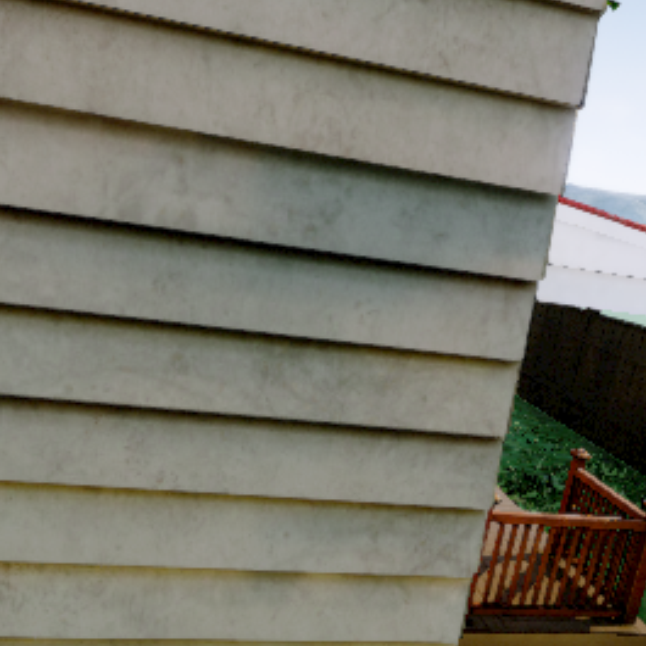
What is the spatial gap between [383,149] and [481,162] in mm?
291

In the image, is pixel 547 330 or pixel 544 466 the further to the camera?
pixel 547 330

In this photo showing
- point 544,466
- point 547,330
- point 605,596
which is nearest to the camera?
point 605,596

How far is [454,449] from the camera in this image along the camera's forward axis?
2.44 meters

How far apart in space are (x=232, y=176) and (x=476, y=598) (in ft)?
16.0

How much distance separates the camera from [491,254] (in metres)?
2.33

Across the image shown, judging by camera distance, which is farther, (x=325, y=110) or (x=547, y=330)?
(x=547, y=330)

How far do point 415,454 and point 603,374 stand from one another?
11.2 m

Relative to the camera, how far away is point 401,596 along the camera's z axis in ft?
8.22

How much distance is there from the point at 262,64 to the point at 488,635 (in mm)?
4767

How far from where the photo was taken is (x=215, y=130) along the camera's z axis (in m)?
2.10

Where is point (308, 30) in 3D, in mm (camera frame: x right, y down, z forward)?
(-36, -742, 2112)

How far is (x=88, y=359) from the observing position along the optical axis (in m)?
2.15

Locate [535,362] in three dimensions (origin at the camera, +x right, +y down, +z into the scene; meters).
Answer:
(4.08, 0.81, 14.93)

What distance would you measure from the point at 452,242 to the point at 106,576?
4.68ft

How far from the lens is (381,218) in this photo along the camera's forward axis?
225cm

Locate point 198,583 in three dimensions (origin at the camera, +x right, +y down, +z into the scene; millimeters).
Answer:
(-384, 815, 2346)

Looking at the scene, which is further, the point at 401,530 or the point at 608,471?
the point at 608,471

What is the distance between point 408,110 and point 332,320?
2.00 ft

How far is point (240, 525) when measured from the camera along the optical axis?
233 cm

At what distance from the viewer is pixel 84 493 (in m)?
2.22

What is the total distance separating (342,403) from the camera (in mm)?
2324

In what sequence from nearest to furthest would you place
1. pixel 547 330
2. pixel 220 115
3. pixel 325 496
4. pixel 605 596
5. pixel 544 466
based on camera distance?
pixel 220 115 → pixel 325 496 → pixel 605 596 → pixel 544 466 → pixel 547 330
